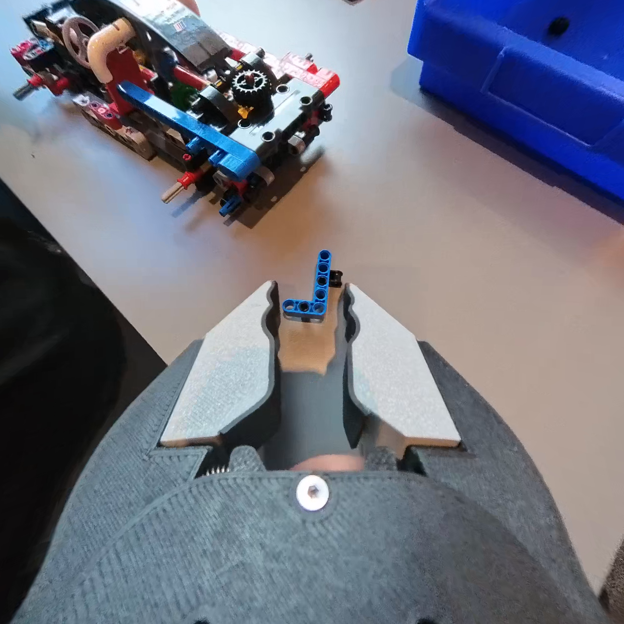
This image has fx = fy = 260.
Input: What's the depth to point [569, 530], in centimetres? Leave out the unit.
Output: 11.8
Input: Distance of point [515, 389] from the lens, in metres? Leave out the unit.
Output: 0.138
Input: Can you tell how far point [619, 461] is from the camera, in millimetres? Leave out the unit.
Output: 127
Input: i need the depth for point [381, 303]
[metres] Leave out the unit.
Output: 0.156
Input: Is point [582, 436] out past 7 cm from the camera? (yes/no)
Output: Yes.
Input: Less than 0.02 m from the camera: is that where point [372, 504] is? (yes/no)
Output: No.
